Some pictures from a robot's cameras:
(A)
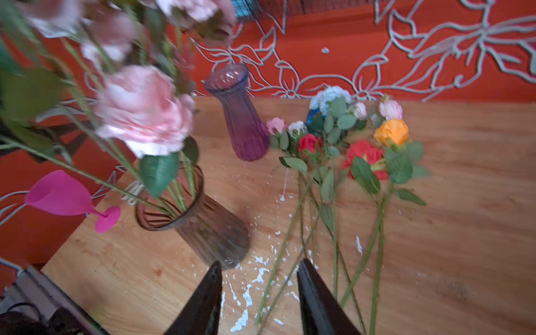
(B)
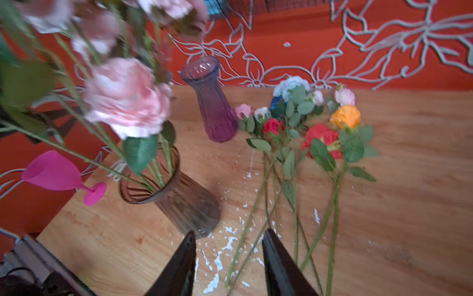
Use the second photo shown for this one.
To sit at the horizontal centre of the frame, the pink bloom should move right.
